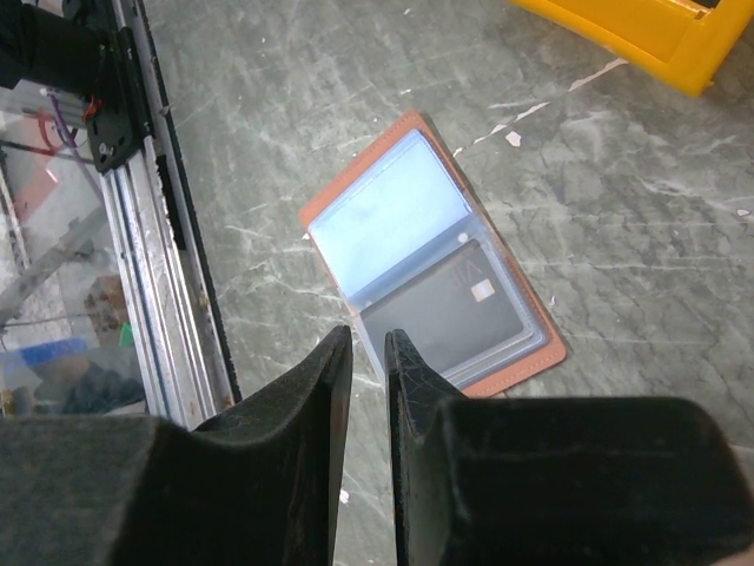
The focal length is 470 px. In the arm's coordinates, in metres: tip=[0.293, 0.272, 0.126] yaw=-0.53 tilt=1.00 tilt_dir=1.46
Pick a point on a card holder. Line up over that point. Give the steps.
Card holder: pixel (430, 254)
Where the gripper would land: (489, 312)
Offset right in the image ~ -0.034 m
Offset up in the image ~ 0.030 m
Image right, in the arm's axes = (cos(yaw), sin(yaw)) = (cos(-0.53), sin(-0.53)) = (0.863, -0.506)
Image up, in the arm's axes = (-sin(yaw), cos(yaw)) = (0.506, 0.863)
Move = offset right * image right + offset up * image up = -0.034 * (0.863, -0.506) + 0.030 * (0.506, 0.863) = (-0.014, 0.043) m
Goal = tip + move = (0.293, 0.272) + (-0.014, 0.043) = (0.279, 0.315) m
Distance to move = sqrt((-0.014)**2 + 0.043**2) = 0.045 m
Lined up before moving (within 0.02 m)? 0.045 >= 0.02, so no
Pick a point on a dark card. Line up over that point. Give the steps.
Dark card: pixel (454, 309)
Where the gripper would land: (489, 312)
Offset right in the image ~ -0.019 m
Offset up in the image ~ 0.001 m
Image right, in the arm's axes = (cos(yaw), sin(yaw)) = (cos(-0.53), sin(-0.53)) = (0.863, -0.506)
Image up, in the arm's axes = (-sin(yaw), cos(yaw)) = (0.506, 0.863)
Move = offset right * image right + offset up * image up = -0.019 * (0.863, -0.506) + 0.001 * (0.506, 0.863) = (-0.016, 0.010) m
Goal = tip + move = (0.293, 0.272) + (-0.016, 0.010) = (0.277, 0.282) m
Distance to move = sqrt((-0.016)**2 + 0.010**2) = 0.019 m
Lined up before moving (within 0.02 m)? 0.019 < 0.02, so yes
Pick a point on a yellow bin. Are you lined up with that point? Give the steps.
Yellow bin: pixel (624, 35)
Where the gripper would land: (489, 312)
Offset right in the image ~ 0.065 m
Offset up in the image ~ 0.112 m
Image right, in the arm's axes = (cos(yaw), sin(yaw)) = (cos(-0.53), sin(-0.53)) = (0.863, -0.506)
Image up, in the arm's axes = (-sin(yaw), cos(yaw)) = (0.506, 0.863)
Move = offset right * image right + offset up * image up = 0.065 * (0.863, -0.506) + 0.112 * (0.506, 0.863) = (0.113, 0.064) m
Goal = tip + move = (0.293, 0.272) + (0.113, 0.064) = (0.406, 0.336) m
Distance to move = sqrt(0.113**2 + 0.064**2) = 0.130 m
Lined up (within 0.02 m)? 0.130 >= 0.02, so no
